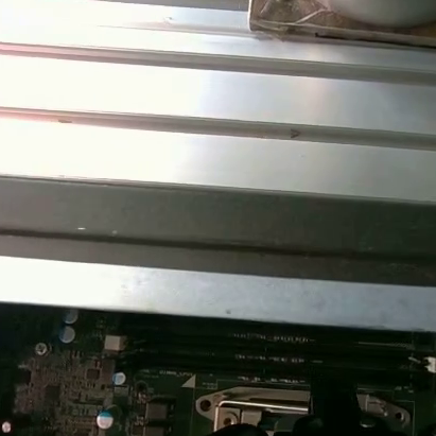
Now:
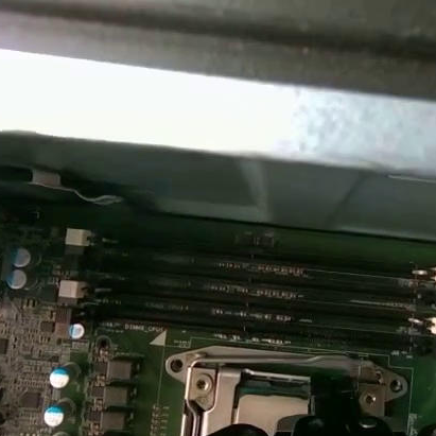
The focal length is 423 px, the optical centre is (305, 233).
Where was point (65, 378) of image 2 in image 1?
[110, 419]
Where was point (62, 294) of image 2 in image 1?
[107, 347]
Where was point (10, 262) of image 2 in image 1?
[60, 319]
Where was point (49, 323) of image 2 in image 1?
[94, 370]
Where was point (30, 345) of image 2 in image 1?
[78, 390]
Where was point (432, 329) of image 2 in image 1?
[428, 367]
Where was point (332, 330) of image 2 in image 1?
[341, 369]
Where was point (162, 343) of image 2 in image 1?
[192, 385]
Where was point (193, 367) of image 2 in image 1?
[220, 407]
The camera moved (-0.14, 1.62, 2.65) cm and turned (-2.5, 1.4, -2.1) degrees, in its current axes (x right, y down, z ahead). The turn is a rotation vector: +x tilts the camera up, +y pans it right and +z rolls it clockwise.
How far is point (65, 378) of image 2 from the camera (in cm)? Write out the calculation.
Match in image 1: (110, 419)
Lens distortion: small
Without the rotation = (110, 419) rotated by (2.5, -1.4, 2.1) degrees = (95, 392)
Shift in x = 95 - 65 = 30 px
Pixels from centre = 95 - 305 = -210 px
Depth = (focal length * move right - pixels from centre * move ahead) / shift = (423 * (-0.14) - (-210) * 2.65) / 30 = (-59.22 - (-556.5)) / 30 = 497.28 / 30 = 16.6 cm
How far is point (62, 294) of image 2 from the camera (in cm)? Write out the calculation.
Match in image 1: (107, 347)
Lens distortion: small
Without the rotation = (107, 347) rotated by (2.5, -1.4, 2.1) degrees = (93, 321)
Shift in x = 93 - 62 = 31 px
Pixels from centre = 93 - 305 = -212 px
Depth = (focal length * move right - pixels from centre * move ahead) / shift = (423 * (-0.14) - (-212) * 2.65) / 31 = (-59.22 - (-561.8)) / 31 = 502.58 / 31 = 16.2 cm
